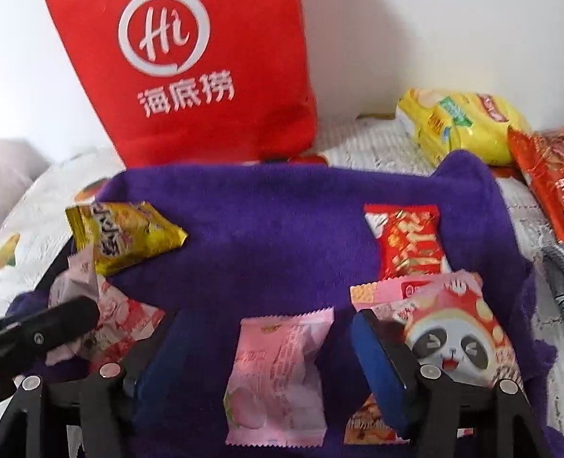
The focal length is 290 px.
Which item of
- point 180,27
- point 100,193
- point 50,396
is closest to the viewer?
point 50,396

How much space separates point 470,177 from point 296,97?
158 millimetres

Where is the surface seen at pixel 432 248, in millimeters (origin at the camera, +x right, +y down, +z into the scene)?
(92, 11, 161)

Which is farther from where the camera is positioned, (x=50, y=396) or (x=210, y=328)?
(x=210, y=328)

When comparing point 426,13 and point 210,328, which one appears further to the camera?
point 426,13

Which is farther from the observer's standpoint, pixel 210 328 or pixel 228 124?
pixel 228 124

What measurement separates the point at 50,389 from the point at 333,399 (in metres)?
0.125

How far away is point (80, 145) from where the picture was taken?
40.0 centimetres

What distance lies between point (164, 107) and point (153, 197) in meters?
0.086

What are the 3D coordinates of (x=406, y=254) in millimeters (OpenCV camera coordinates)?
(74, 15, 161)

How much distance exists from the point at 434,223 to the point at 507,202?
0.373 feet

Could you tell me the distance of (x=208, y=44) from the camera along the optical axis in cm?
19.6

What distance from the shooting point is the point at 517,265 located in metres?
0.127

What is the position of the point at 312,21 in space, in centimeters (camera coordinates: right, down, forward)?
(3.7, -23.9, 27.1)

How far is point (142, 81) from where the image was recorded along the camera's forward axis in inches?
8.63

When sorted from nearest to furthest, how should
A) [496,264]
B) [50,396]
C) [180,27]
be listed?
1. [50,396]
2. [496,264]
3. [180,27]

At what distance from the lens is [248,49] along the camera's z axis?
20.2 centimetres

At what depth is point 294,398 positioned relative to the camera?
109 millimetres

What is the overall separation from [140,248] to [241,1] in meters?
0.203

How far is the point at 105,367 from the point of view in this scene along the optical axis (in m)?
0.068

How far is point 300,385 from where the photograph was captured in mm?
116

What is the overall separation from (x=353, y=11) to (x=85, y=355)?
40.5 centimetres

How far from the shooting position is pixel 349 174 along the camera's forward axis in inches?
8.01
